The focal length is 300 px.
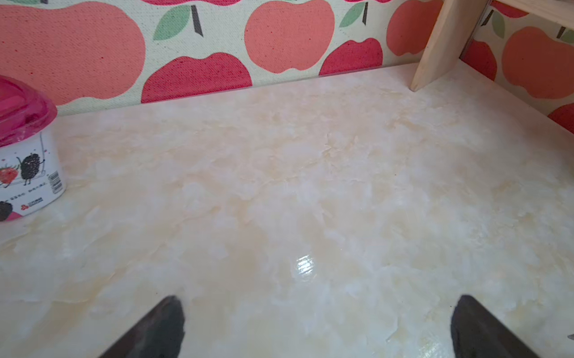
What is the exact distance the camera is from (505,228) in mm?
377

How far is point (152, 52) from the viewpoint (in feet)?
1.45

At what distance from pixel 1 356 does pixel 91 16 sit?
1.098 feet

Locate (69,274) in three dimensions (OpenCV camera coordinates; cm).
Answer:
(-18.9, 7.6, 30.3)

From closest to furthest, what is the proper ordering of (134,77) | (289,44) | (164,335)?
1. (164,335)
2. (134,77)
3. (289,44)

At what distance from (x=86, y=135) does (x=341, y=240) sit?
1.117 feet

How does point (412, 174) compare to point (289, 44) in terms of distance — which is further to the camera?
point (289, 44)

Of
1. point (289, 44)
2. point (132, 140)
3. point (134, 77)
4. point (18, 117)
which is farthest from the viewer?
point (289, 44)

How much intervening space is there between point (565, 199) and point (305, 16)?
507 mm

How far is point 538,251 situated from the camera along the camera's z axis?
1.178ft

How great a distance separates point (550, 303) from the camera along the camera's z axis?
0.32 metres

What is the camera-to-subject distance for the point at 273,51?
1.723ft

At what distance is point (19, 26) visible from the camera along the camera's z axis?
0.36 meters

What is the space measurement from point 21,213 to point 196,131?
0.628ft

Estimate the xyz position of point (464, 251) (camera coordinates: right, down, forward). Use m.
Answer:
(0.215, 0.080, 0.350)

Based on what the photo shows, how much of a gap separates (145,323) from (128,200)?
0.995 ft

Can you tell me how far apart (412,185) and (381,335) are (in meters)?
0.20

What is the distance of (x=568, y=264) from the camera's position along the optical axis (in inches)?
13.86

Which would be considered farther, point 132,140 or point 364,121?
point 364,121

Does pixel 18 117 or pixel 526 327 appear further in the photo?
pixel 526 327

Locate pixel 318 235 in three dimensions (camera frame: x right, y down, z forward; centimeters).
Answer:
(3.8, 5.7, 34.9)

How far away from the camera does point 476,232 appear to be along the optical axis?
36.9cm

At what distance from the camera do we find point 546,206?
0.41 meters
